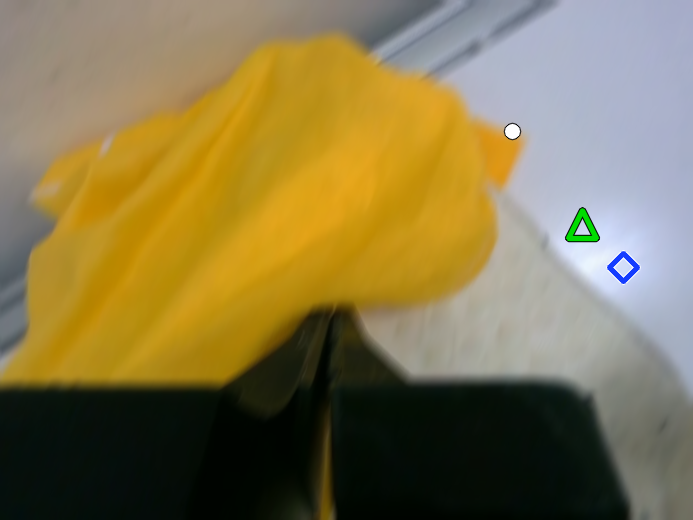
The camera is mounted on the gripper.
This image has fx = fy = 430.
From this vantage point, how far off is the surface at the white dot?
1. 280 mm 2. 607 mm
1. 280 mm
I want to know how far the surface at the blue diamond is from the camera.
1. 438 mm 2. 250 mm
2. 250 mm
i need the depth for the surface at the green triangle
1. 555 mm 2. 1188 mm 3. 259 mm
3. 259 mm
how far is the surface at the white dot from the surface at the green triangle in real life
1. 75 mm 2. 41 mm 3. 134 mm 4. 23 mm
1. 75 mm
